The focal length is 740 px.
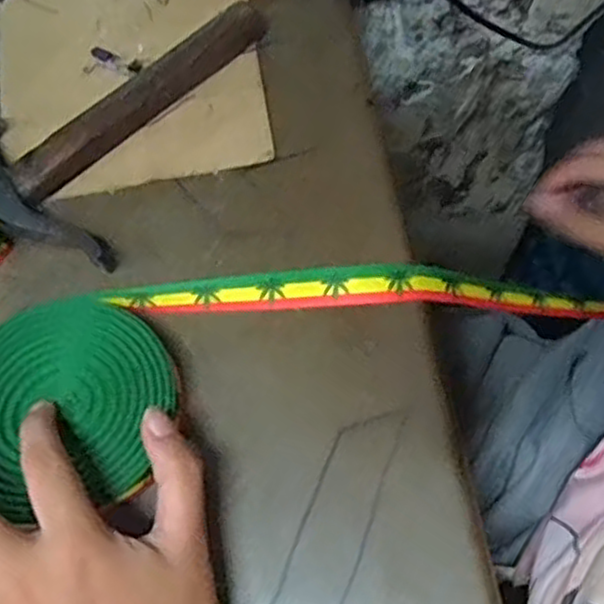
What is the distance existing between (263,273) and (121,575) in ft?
0.50

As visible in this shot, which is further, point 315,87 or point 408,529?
point 315,87

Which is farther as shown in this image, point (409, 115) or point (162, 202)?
point (409, 115)

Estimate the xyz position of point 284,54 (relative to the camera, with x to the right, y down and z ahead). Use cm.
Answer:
(-1.0, -14.7, 43.0)

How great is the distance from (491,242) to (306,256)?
1.679 feet

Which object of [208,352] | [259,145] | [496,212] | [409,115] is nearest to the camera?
[208,352]

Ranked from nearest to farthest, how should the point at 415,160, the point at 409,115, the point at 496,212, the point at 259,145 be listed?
the point at 259,145, the point at 409,115, the point at 415,160, the point at 496,212

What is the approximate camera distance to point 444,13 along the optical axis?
1.694ft

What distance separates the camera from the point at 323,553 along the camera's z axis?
33.8 centimetres

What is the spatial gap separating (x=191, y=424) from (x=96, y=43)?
0.25m

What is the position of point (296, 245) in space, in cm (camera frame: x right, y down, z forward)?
(-0.3, -3.0, 39.1)

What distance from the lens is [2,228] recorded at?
1.299 feet

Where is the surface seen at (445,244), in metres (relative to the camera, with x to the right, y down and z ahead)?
(0.166, -0.067, 0.843)

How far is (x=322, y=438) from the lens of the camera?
35.5 centimetres

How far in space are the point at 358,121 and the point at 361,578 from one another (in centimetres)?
23.6

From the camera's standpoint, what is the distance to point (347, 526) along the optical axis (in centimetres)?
34.1

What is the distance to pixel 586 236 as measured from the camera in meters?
0.43

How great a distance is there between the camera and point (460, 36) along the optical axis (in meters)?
0.54

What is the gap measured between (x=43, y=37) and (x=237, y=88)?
0.427ft

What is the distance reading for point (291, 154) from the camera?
16.14 inches

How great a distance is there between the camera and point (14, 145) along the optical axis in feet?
1.39

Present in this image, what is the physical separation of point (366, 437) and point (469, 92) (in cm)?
37.6

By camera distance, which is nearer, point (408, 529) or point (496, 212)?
point (408, 529)
